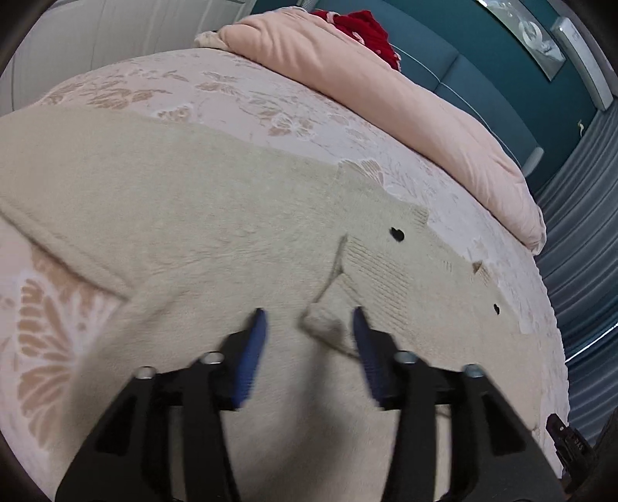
### I'd like the distance from the camera to the cream knitted sweater located at [201, 216]. Answer in m.
around 0.154 m

### What's the front-to-back distance from the point at [130, 347] to the point at [218, 288], relative to the camera in m?
around 0.044 m

### How much larger is the depth of the point at [508, 218] than that of the point at [374, 369] in m?
around 0.699 m

### Which lies at the greater depth: the point at [460, 311] or the point at [390, 75]?
the point at [390, 75]

### How far off is the point at [340, 78] from the cream knitted sweater located at [201, 216] in m?
around 0.546 m

### What distance is the point at [340, 78] from the camera at in m?
around 0.479 m

